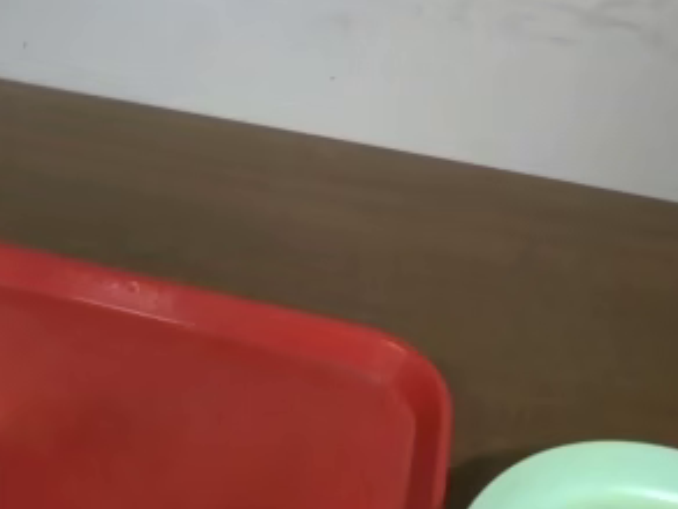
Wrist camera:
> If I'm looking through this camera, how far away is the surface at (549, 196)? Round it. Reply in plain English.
The z-distance from the camera to the surface at (549, 196) is 59 cm.
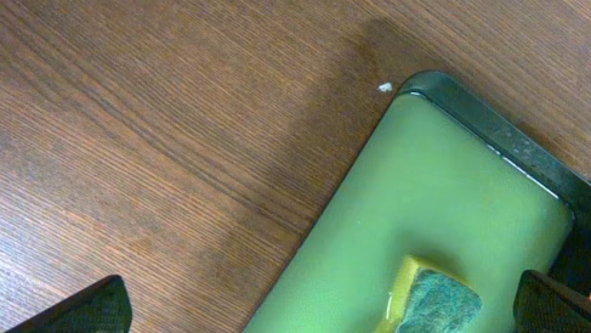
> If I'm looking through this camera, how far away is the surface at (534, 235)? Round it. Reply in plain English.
The z-distance from the camera to the surface at (534, 235) is 28 cm.
